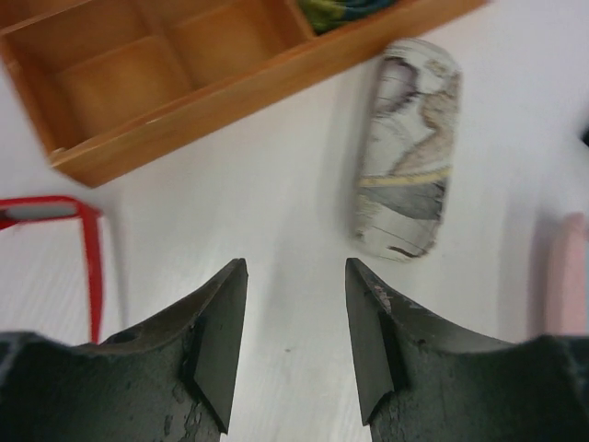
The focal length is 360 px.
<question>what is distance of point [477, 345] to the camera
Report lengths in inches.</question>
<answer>The depth is 2.5 inches.</answer>
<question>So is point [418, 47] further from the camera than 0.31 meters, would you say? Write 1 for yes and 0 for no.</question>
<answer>0</answer>
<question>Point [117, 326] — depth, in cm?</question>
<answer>About 22.9 centimeters from the camera.</answer>
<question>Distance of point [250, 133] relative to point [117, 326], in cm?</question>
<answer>Roughly 15.7 centimeters in a straight line.</answer>
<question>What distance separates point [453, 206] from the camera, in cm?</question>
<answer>The camera is 26.4 centimeters from point [453, 206].</answer>
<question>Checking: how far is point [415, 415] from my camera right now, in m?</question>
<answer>I'd estimate 0.065 meters.</answer>
